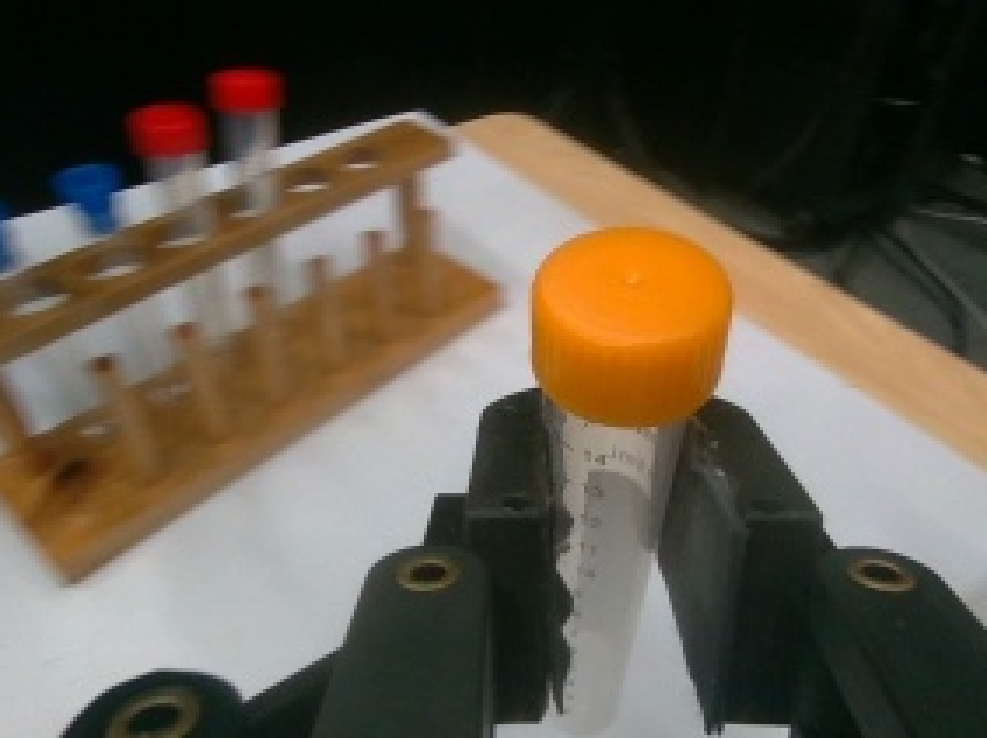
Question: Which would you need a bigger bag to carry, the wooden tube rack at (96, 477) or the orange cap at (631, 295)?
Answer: the wooden tube rack

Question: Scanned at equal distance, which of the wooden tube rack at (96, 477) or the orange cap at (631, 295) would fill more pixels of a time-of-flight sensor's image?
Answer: the wooden tube rack

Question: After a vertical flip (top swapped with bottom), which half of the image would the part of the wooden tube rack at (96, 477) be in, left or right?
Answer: left

